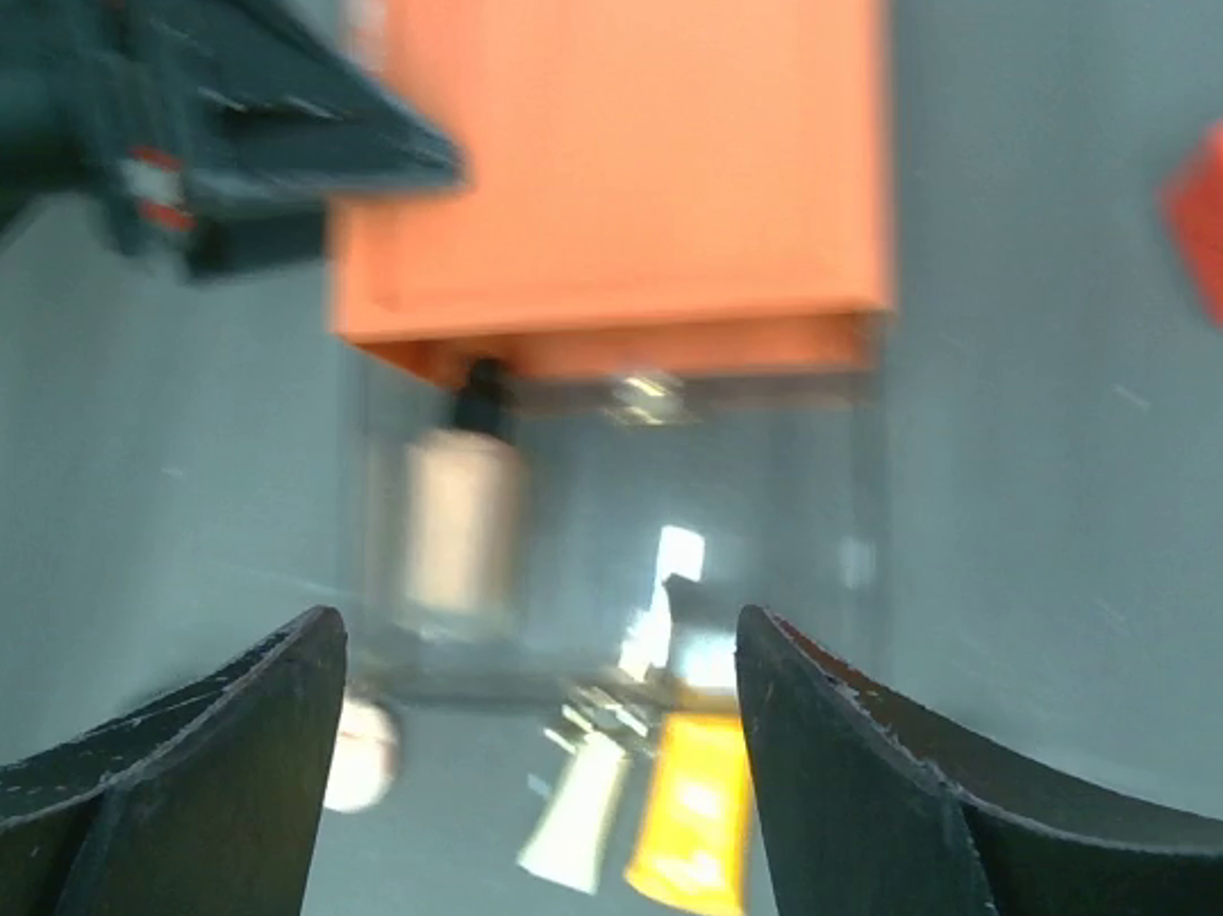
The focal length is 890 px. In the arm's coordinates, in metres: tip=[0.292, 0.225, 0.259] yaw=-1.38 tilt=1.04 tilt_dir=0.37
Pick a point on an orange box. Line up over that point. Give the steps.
Orange box: pixel (664, 114)
Spot straight below the gripper: (705, 627)
Gap right in the picture: about 0.007 m (as if seen from straight overhead; perspective puts the point's pixel left of the landing spot)
Gap up in the picture: about 0.149 m
Picture right, in the arm's axes = (cos(yaw), sin(yaw)) = (cos(-1.38), sin(-1.38)) = (0.190, -0.982)
Picture up, in the arm's axes = (-sin(yaw), cos(yaw)) = (0.982, 0.190)
Move = gap right * picture right + gap up * picture up = 0.007 * (0.190, -0.982) + 0.149 * (0.982, 0.190) = (0.148, 0.021) m
New position = tip + move = (0.292, 0.225) + (0.148, 0.021) = (0.440, 0.246) m
Length of the move = sqrt(0.148^2 + 0.021^2) = 0.149 m
Lined up to begin with (within 0.02 m)? 0.149 >= 0.02, so no
